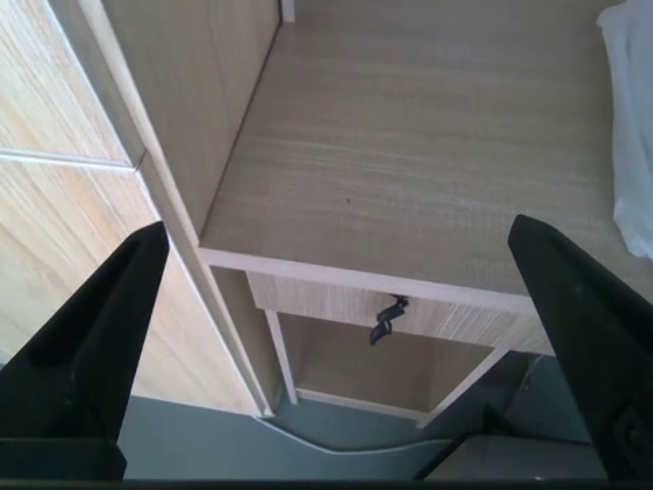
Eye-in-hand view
the point at [48, 85] vs the point at [642, 90] farther: the point at [642, 90]
the point at [619, 325] vs the point at [548, 456] nearer: the point at [619, 325]
depth order the point at [4, 313] vs the point at [407, 204] - farther: the point at [4, 313]
the point at [321, 410] observed depth: 97.0 centimetres
